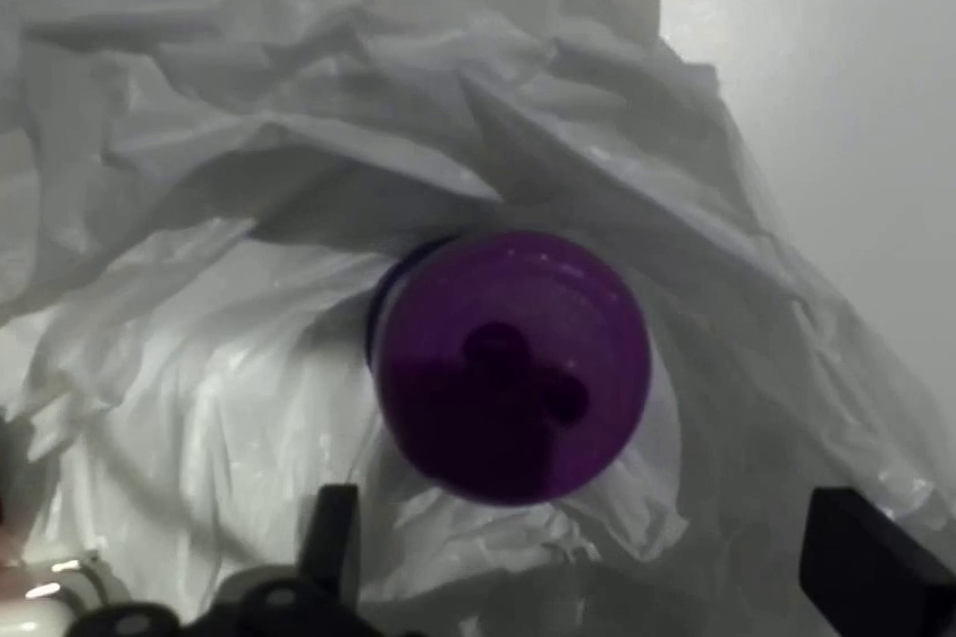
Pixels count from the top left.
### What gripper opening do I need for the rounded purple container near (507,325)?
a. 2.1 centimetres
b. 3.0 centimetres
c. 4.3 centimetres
c

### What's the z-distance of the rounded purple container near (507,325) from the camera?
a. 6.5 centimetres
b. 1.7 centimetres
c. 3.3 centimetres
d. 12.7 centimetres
d

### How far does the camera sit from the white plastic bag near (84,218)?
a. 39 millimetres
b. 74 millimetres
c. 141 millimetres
c

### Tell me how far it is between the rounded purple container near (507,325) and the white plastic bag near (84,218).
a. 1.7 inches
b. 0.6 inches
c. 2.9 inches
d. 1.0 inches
c

